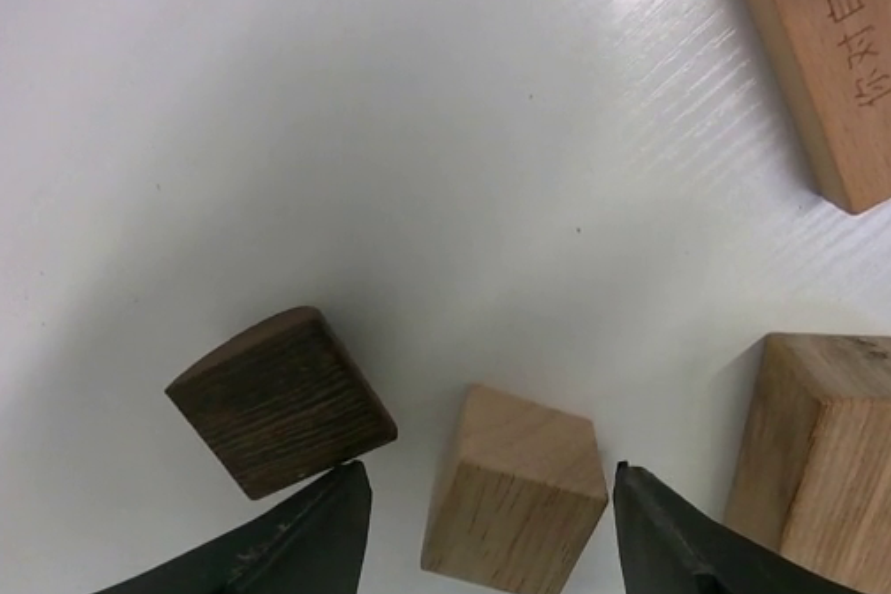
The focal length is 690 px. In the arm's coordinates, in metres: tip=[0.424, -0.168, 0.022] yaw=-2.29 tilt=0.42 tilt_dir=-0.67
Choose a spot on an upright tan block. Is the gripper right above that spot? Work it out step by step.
Upright tan block: pixel (849, 456)
Spot straight below the gripper: (488, 481)
Offset right in the image ≈ 0.067 m
Offset up in the image ≈ 0.016 m
Image right, in the arm's axes = (cos(yaw), sin(yaw)) = (cos(-2.29), sin(-2.29)) = (-0.659, -0.752)
Image up, in the arm's axes = (-sin(yaw), cos(yaw)) = (0.752, -0.659)
Move = offset right × image right + offset up × image up = 0.067 × (-0.659, -0.752) + 0.016 × (0.752, -0.659) = (-0.032, -0.061) m
New position = tip + move = (0.424, -0.168) + (-0.032, -0.061) = (0.392, -0.229) m
Length of the move = √((-0.032)² + (-0.061)²) = 0.069 m
Lined up (within 0.02 m)? 0.069 ≥ 0.02, so no
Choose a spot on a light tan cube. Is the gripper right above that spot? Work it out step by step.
Light tan cube: pixel (513, 492)
Spot straight below the gripper: (488, 481)
Offset right in the image ≈ 0.006 m
Offset up in the image ≈ 0.010 m
Image right, in the arm's axes = (cos(yaw), sin(yaw)) = (cos(-2.29), sin(-2.29)) = (-0.659, -0.752)
Image up, in the arm's axes = (-sin(yaw), cos(yaw)) = (0.752, -0.659)
Move = offset right × image right + offset up × image up = 0.006 × (-0.659, -0.752) + 0.010 × (0.752, -0.659) = (0.004, -0.011) m
New position = tip + move = (0.424, -0.168) + (0.004, -0.011) = (0.428, -0.179) m
Length of the move = √(0.004² + (-0.011)²) = 0.012 m
Lined up (within 0.02 m)? 0.012 < 0.02, so yes
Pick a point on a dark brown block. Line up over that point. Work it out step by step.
Dark brown block: pixel (283, 403)
Spot straight below the gripper: (488, 481)
Offset right in the image ≈ -0.038 m
Offset up in the image ≈ 0.022 m
Image right, in the arm's axes = (cos(yaw), sin(yaw)) = (cos(-2.29), sin(-2.29)) = (-0.659, -0.752)
Image up, in the arm's axes = (-sin(yaw), cos(yaw)) = (0.752, -0.659)
Move = offset right × image right + offset up × image up = -0.038 × (-0.659, -0.752) + 0.022 × (0.752, -0.659) = (0.042, 0.014) m
New position = tip + move = (0.424, -0.168) + (0.042, 0.014) = (0.466, -0.154) m
Length of the move = √(0.042² + 0.014²) = 0.044 m
Lined up before moving (within 0.02 m)? 0.044 ≥ 0.02, so no
